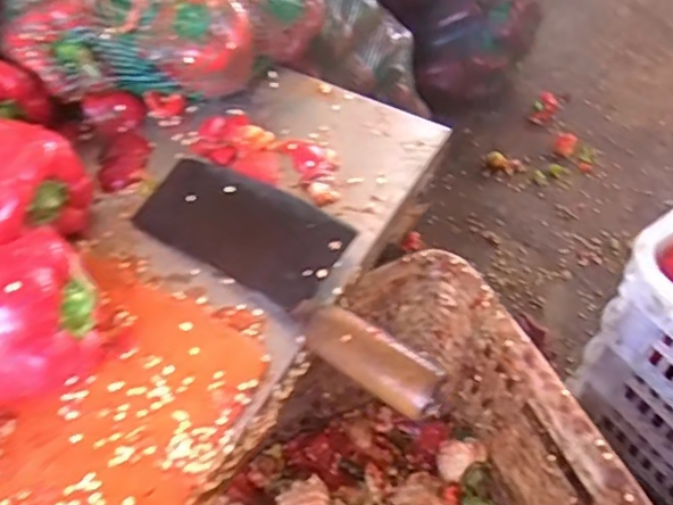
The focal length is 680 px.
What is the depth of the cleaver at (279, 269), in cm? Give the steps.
Opposite edges: (163, 178), (444, 377)
Physical size ≈ 21.1 cm
Size in the image = √((444 - 163)² + (377 - 178)²) = 344 px
Distance = focal length · physical size / size in the image = 680 · 21.1 / 344 = 41.7 cm
